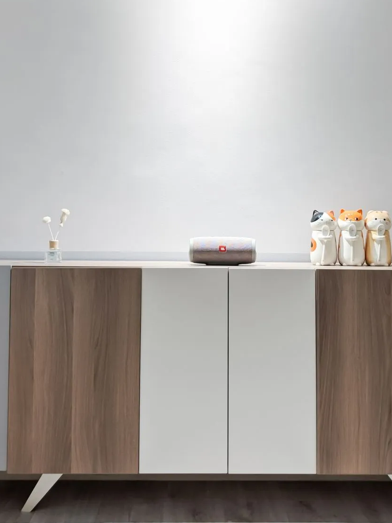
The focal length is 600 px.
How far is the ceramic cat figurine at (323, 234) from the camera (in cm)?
215.6
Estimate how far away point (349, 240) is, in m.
2.129
